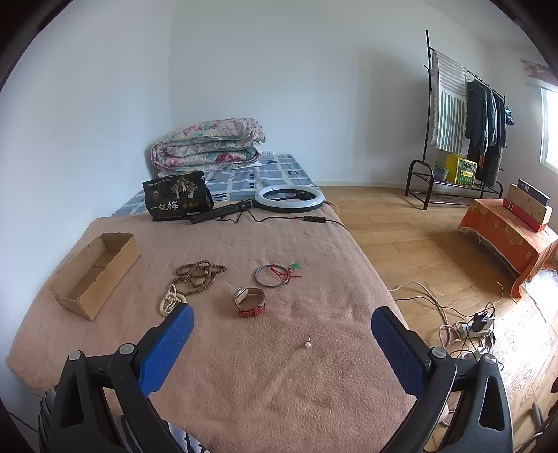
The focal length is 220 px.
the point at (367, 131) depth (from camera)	1.66 m
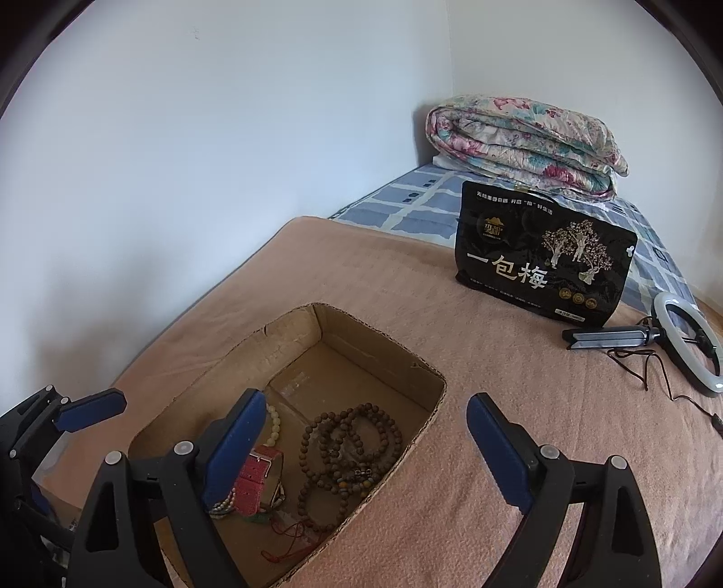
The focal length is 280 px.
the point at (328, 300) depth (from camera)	0.38 m
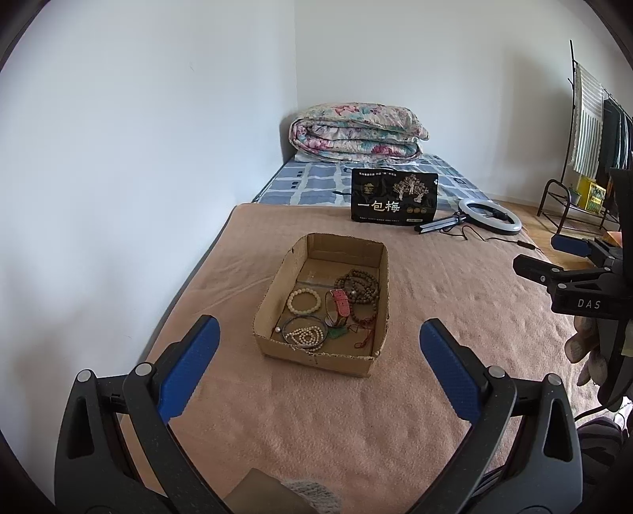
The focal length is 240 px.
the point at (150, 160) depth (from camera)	0.34 m
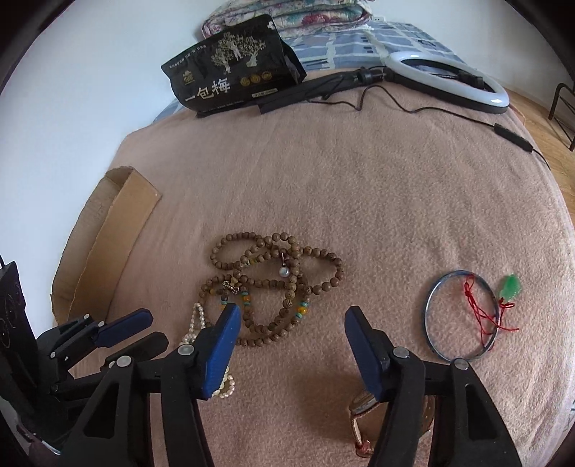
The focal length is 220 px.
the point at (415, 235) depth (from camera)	0.15 m
